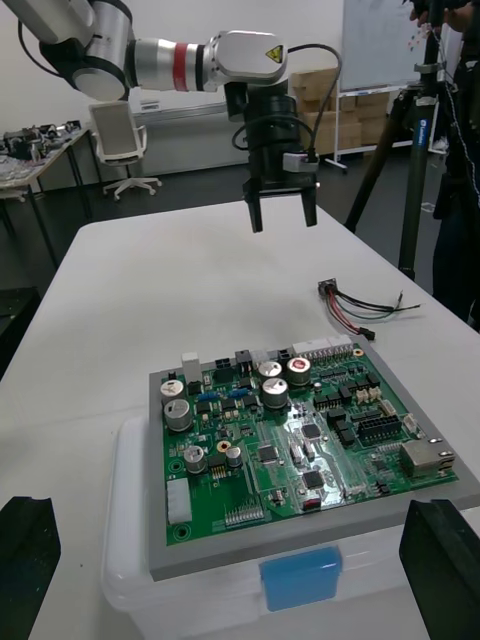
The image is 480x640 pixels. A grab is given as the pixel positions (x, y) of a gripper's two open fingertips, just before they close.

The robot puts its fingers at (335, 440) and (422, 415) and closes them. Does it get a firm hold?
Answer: Yes

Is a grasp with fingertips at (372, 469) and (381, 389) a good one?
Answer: No

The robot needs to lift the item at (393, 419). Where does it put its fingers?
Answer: [[341, 439], [414, 411]]

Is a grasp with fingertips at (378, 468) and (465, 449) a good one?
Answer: Yes

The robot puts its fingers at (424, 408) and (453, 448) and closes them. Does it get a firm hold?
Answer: No

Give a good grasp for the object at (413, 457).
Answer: [[410, 437], [441, 490]]

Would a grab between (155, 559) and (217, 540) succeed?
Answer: No

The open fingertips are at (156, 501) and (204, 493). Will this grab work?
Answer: Yes

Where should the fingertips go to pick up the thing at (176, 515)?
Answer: [[150, 509], [210, 497]]

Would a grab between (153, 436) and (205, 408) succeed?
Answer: Yes

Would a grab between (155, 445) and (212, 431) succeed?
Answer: No

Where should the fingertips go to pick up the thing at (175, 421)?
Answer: [[152, 428], [206, 413]]

